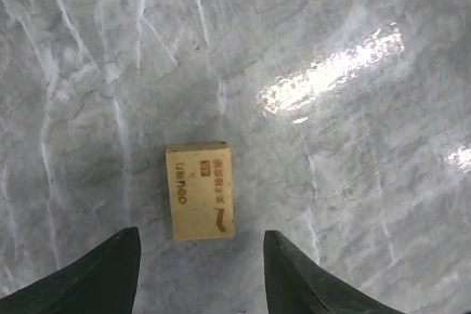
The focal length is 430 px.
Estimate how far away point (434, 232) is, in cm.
17.0
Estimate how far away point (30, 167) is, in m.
0.153
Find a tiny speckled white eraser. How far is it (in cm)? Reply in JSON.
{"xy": [199, 167], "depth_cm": 14.3}
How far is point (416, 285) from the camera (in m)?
0.178
